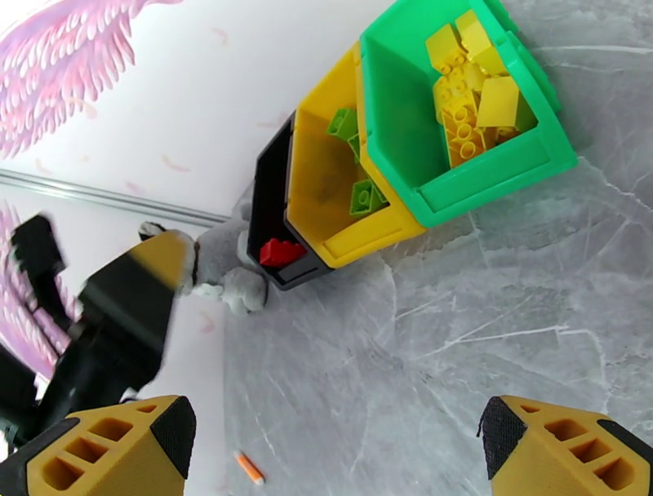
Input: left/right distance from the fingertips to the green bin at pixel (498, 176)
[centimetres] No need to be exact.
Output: right 9
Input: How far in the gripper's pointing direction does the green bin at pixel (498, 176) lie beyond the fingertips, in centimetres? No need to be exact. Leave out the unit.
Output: 12
